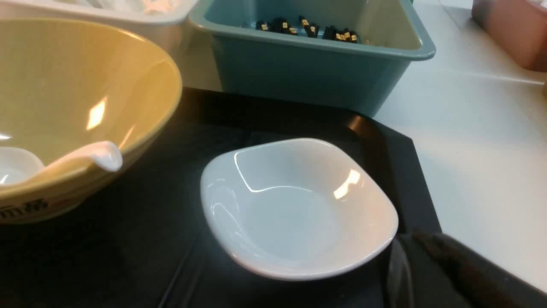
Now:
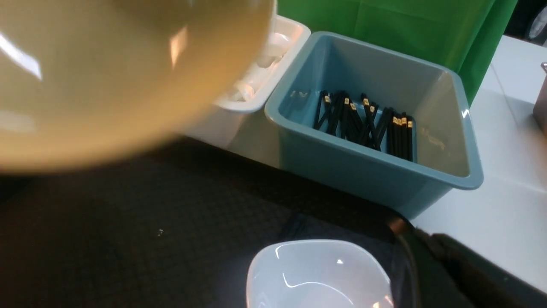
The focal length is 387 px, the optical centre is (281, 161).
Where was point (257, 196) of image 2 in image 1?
[203, 123]
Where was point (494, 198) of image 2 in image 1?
[450, 90]
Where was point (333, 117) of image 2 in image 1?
hidden
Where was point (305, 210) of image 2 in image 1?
[259, 126]
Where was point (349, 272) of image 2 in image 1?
[316, 169]
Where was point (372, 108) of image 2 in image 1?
[312, 28]
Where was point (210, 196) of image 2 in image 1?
hidden
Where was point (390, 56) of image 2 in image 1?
out of view
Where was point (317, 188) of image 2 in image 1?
[268, 104]
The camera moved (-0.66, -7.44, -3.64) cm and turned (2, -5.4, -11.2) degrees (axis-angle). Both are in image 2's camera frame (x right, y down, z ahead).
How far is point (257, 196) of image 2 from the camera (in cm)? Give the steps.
In image 1: (203, 123)
Lens distortion: small
Corrected for the turn = (203, 123) rotated by (-2, 5.4, 11.2) degrees = (248, 126)
Disparity in y = 126 - 196 = -70 px
Pixels from centre = 126 - 161 = -35 px
Depth = (focal length · move down - pixels from centre · move ahead) / disparity = (387 · (-7.44) - (-35) · (-3.64)) / (-70) = (-2879.28 - 127.4) / (-70) = -3006.68 / (-70) = 43.0 cm
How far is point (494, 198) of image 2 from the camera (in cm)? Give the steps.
In image 1: (450, 90)
Lens distortion: small
Corrected for the turn = (450, 90) rotated by (-2, 5.4, 11.2) degrees = (504, 140)
Disparity in y = 140 - 198 = -58 px
Pixels from centre = 140 - 161 = -21 px
Depth = (focal length · move down - pixels from centre · move ahead) / disparity = (387 · (-7.44) - (-21) · (-3.64)) / (-58) = (-2879.28 - 76.44) / (-58) = -2955.72 / (-58) = 51.0 cm
